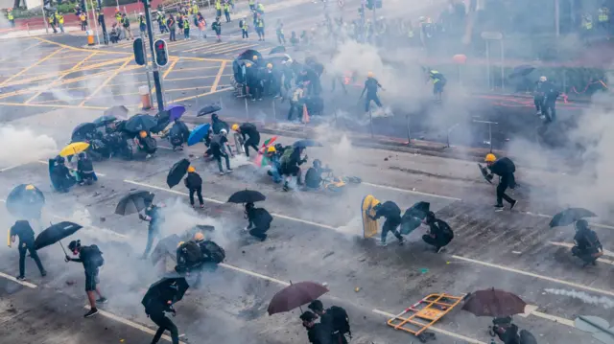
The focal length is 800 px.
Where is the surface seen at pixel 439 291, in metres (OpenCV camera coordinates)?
(2.29, 2.06, 13.78)

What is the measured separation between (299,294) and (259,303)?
292 centimetres

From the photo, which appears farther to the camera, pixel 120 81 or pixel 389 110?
pixel 120 81

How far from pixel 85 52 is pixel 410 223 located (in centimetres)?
3438

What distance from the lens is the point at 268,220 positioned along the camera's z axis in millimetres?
16750

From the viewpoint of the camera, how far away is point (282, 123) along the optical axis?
26.4m

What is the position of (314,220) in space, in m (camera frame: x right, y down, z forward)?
(0.16, 1.08, 17.70)

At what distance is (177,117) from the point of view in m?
24.8

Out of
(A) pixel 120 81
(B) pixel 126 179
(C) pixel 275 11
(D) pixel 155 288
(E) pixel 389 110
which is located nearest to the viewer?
(D) pixel 155 288

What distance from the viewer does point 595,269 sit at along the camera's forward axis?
1398cm

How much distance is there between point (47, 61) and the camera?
44250 millimetres

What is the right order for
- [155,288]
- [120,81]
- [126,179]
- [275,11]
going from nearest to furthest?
[155,288] → [126,179] → [120,81] → [275,11]

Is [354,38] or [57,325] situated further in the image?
[354,38]

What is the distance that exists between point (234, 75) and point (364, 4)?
11.2m

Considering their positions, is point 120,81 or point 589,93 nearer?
point 589,93

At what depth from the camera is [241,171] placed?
71.7 feet

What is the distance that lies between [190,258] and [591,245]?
7176 millimetres

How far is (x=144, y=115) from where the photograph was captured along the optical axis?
23.3 m

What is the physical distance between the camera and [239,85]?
101 feet

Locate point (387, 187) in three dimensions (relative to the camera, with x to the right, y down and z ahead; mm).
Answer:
(1953, 374, 19516)

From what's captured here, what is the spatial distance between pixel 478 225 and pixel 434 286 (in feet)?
9.61

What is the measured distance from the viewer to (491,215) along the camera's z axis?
16969 millimetres

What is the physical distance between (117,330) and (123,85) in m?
23.8
